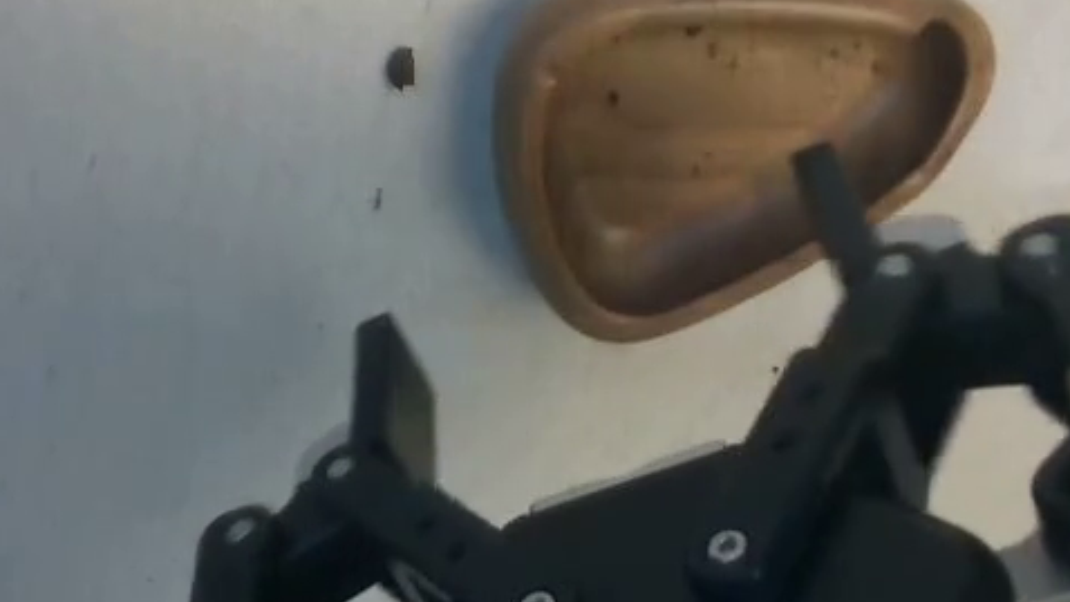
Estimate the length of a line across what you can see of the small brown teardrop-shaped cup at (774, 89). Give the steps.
True size ≈ 9.4 cm
Endpoints: (507, 206), (968, 5)
Size in pixels = √((968 − 507)² + (206 − 5)²) = 503 px
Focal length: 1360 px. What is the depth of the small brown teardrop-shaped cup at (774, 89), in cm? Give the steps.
Distance = focal length × true size / size in pixels = 1360 × 9.4 / 503 = 25.4 cm
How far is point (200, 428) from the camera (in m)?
0.319
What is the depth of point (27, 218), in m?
0.283
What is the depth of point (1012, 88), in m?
0.284
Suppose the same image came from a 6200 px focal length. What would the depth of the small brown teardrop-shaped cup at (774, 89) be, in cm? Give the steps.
Distance = focal length × true size / size in pixels = 6200 × 9.4 / 503 = 115.9 cm
